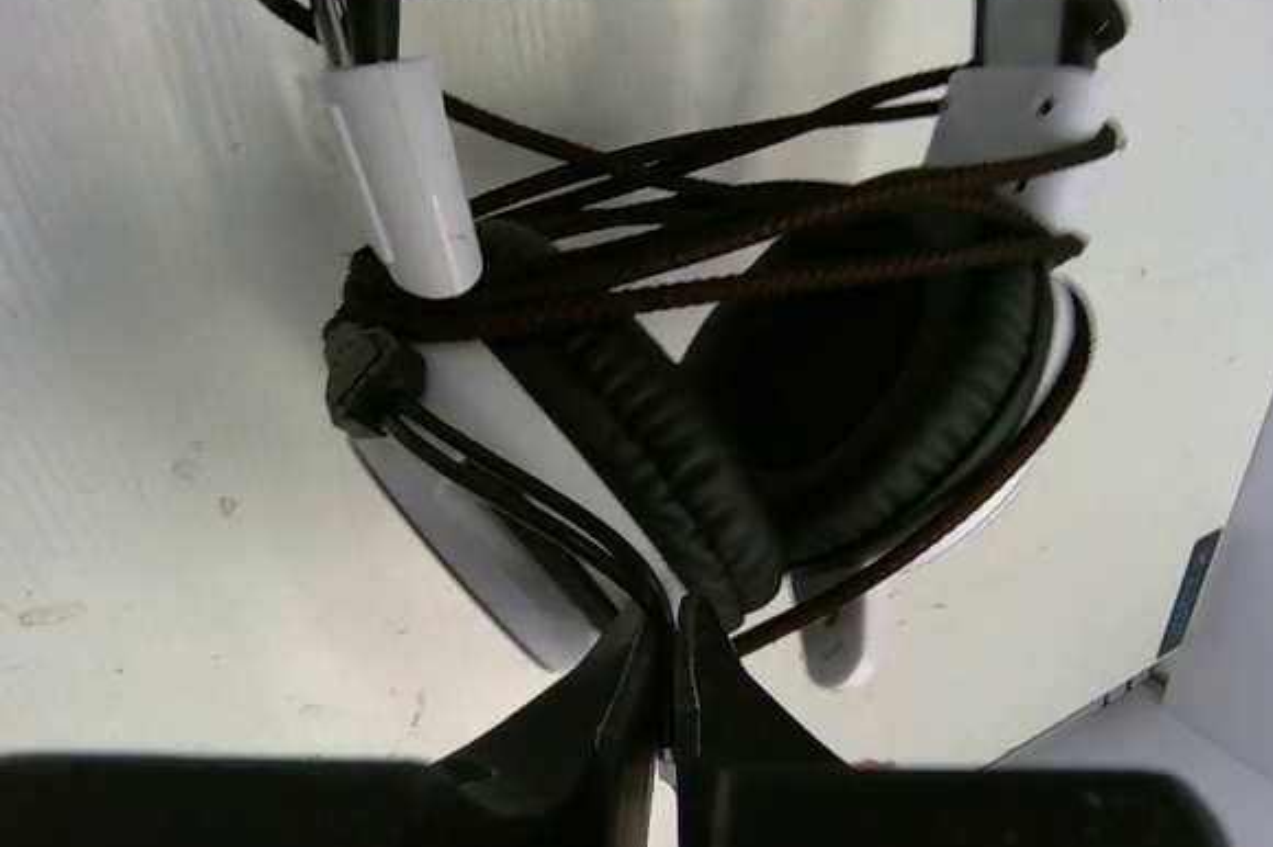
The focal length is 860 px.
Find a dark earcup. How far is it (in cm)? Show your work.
Position in the image: (606, 385)
Edges: (562, 332), (775, 592)
Size in pixels = sqrt((775 - 562)^2 + (592 - 332)^2) = 336 px
Physical size: about 6.0 cm
Distance from the camera = focal length * physical size / size in pixels = 860 * 6.0 / 336 = 15.4 cm
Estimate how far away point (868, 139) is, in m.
0.297
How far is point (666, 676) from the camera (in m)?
0.118
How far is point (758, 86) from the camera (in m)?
0.267
